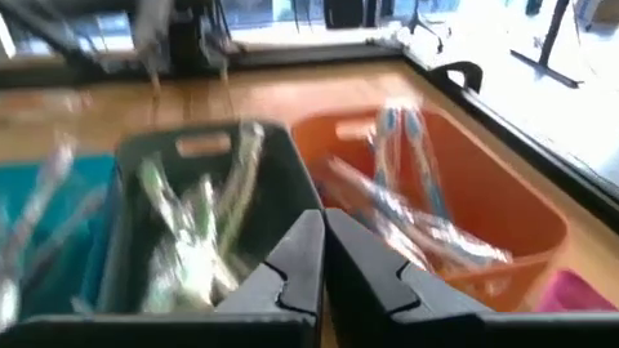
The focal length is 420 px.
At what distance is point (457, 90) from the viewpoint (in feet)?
1.96

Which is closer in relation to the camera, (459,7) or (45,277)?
(45,277)

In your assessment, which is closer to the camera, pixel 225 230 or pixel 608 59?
pixel 225 230

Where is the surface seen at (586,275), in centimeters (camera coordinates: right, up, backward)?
(21.4, -7.8, -33.5)

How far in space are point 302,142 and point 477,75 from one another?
386 mm

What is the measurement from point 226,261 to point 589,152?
8.079 ft

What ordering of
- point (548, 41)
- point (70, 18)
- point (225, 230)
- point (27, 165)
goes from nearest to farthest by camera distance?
point (225, 230), point (27, 165), point (70, 18), point (548, 41)

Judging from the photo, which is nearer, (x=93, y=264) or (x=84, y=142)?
(x=93, y=264)

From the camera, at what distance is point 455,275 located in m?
0.22

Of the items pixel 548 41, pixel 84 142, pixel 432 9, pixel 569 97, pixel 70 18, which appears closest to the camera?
pixel 84 142

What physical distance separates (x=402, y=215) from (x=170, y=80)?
1.594 ft

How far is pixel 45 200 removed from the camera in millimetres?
313

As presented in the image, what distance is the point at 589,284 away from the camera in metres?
0.31

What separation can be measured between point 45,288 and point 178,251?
0.13 meters

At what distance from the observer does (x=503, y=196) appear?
0.31m

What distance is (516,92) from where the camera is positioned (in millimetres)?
2845

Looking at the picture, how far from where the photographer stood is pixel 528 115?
255.6 centimetres

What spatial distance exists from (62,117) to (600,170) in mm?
2313

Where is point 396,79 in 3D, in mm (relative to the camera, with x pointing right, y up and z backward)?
(139, 153, -666)

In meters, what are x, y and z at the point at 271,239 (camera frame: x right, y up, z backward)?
(-0.032, -0.054, -0.349)

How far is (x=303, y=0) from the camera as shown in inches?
134.93

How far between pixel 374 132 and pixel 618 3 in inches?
182.39

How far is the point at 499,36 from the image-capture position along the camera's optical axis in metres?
3.69
